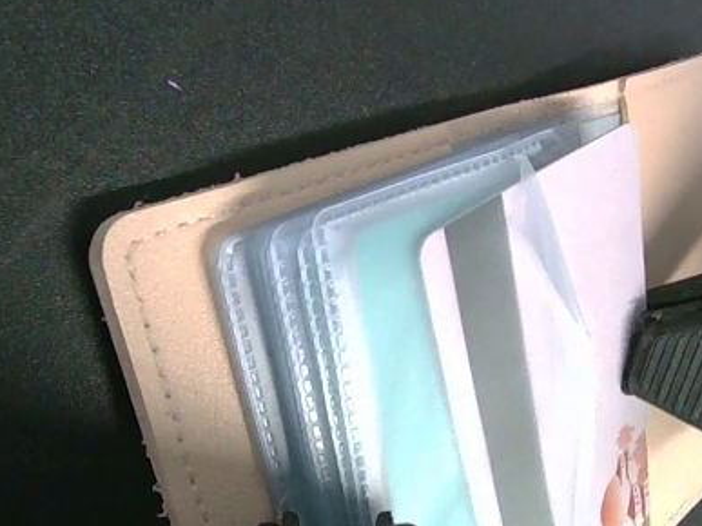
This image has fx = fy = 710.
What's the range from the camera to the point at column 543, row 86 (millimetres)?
132 mm
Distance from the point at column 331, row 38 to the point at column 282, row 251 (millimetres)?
34 mm
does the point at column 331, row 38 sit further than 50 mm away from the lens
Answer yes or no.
yes
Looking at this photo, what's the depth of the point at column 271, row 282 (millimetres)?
83 mm
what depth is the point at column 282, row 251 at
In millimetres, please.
82 mm
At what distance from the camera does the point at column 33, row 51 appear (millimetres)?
74 mm
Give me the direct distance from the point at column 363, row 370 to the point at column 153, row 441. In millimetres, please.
27 mm
